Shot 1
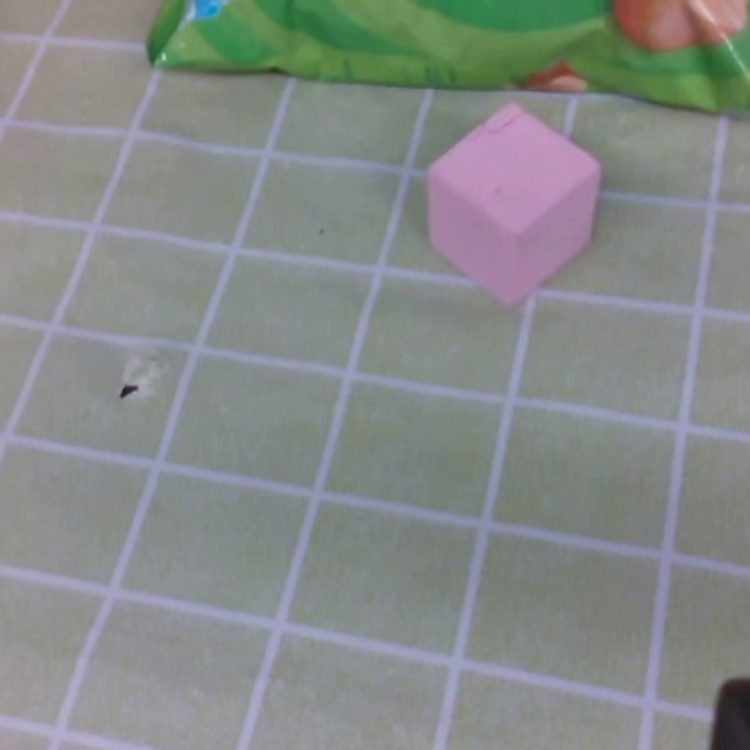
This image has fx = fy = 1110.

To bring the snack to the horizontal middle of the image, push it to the left.
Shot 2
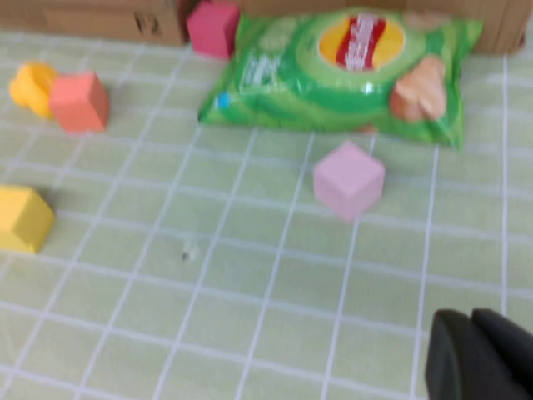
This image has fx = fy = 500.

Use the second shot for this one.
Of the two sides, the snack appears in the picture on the right.
